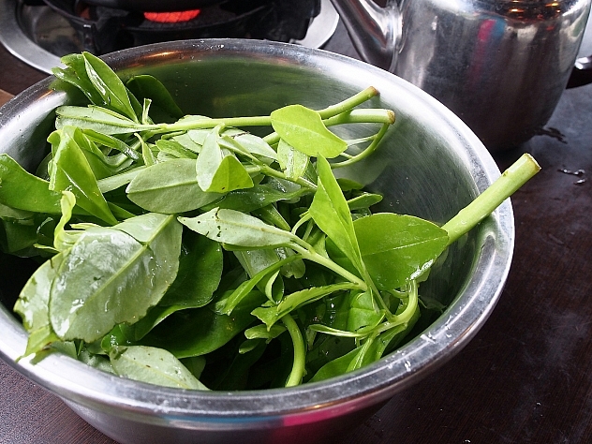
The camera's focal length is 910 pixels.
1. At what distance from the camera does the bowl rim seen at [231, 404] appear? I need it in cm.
about 32.3 cm
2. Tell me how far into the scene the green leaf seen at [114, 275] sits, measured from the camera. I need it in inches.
about 13.8 in
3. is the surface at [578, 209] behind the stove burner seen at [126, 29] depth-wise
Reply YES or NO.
NO
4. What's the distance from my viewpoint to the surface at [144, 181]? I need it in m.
about 0.383 m
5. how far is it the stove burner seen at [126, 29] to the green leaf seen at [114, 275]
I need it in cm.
about 37.1 cm
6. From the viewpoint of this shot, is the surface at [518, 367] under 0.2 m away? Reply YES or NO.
NO
